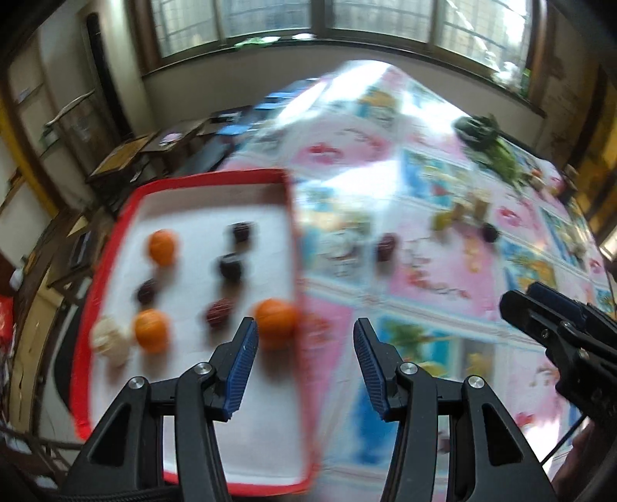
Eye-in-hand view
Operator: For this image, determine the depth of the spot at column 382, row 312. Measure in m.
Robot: approx. 0.192 m
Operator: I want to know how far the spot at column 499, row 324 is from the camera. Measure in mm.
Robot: approx. 174 mm
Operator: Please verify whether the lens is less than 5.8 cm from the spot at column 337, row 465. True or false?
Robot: false
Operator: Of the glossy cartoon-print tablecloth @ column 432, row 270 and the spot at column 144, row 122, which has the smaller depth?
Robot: the glossy cartoon-print tablecloth @ column 432, row 270
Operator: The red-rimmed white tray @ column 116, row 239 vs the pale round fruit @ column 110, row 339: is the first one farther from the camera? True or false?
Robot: true
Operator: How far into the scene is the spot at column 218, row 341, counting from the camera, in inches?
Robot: approx. 6.8 in
